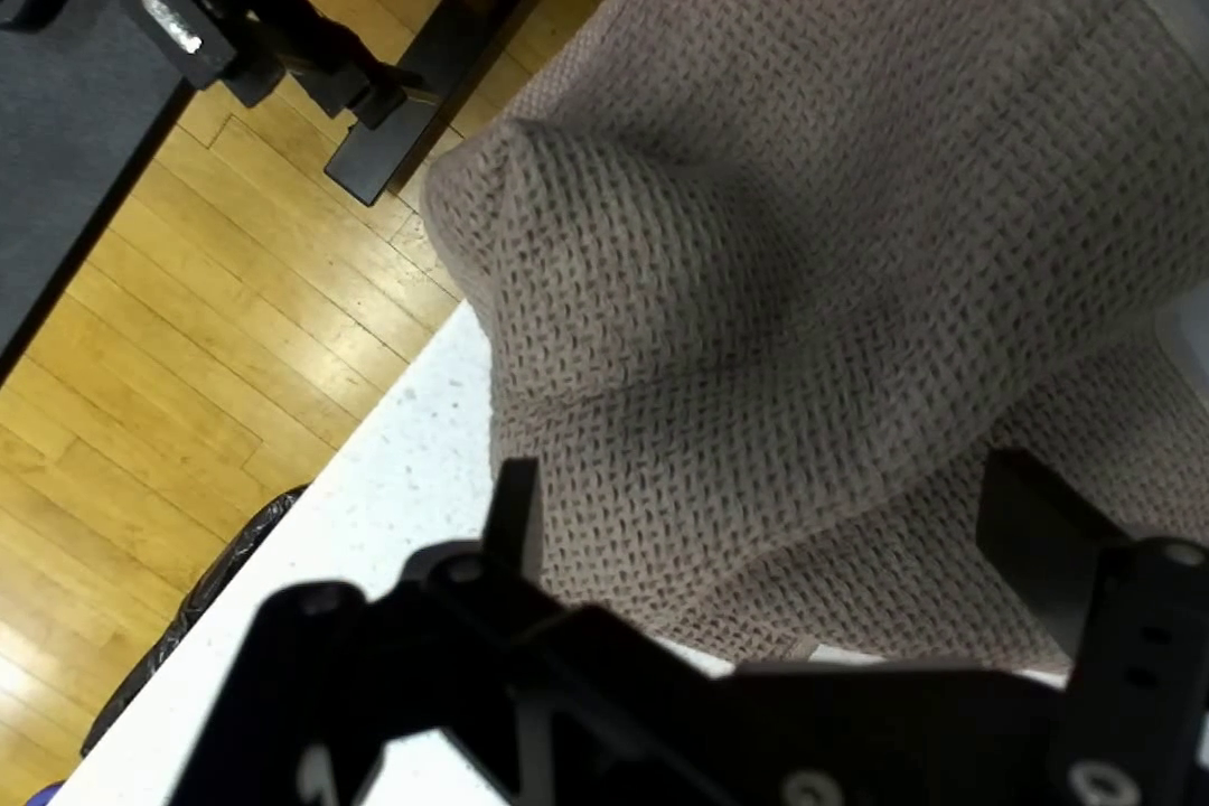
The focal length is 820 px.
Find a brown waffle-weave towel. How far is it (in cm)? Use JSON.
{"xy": [690, 290], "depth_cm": 19.9}
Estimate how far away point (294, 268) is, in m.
1.101
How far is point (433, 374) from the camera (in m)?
0.255
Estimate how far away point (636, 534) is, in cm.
19.5
